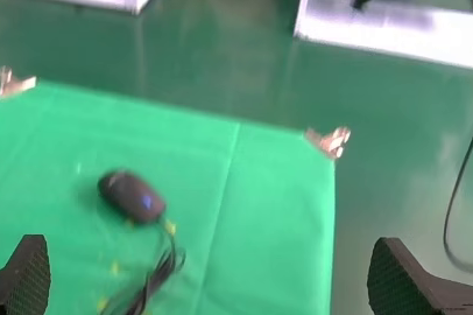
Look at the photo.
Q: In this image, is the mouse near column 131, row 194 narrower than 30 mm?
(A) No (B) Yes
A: A
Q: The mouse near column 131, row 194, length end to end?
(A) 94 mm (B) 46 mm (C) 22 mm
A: A
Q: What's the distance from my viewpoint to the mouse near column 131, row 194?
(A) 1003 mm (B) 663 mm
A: B
